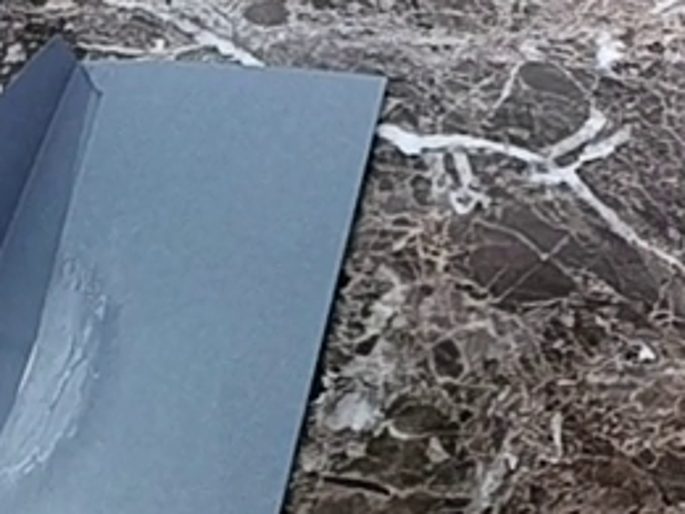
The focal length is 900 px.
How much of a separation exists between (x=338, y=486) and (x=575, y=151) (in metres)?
0.117

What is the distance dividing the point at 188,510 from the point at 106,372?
0.046 m

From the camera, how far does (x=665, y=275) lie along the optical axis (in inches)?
9.20

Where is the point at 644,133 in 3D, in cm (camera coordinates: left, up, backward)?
(-8.9, 3.7, -25.5)

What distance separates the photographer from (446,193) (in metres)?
0.256

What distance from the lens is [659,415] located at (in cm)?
21.7

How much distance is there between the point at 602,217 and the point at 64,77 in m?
0.180

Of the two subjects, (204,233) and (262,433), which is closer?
(262,433)

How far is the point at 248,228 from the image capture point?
25.6 centimetres

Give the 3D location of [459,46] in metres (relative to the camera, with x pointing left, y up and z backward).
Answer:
(-0.037, 0.067, -0.280)

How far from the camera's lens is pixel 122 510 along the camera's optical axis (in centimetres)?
22.5

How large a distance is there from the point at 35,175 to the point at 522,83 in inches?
6.12

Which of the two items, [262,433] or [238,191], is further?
[238,191]

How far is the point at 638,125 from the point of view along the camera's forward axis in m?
0.256

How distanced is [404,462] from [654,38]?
0.154 meters

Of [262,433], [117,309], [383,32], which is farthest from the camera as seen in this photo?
[383,32]

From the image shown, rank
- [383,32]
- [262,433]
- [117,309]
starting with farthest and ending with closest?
[383,32] → [117,309] → [262,433]

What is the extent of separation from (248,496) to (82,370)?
0.061m

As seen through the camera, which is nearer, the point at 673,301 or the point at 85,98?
the point at 673,301

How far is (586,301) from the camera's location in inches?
9.22

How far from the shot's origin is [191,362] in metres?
0.240

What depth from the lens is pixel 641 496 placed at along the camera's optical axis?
0.683ft

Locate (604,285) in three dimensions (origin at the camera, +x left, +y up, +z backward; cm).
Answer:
(-7.0, -0.7, -23.5)
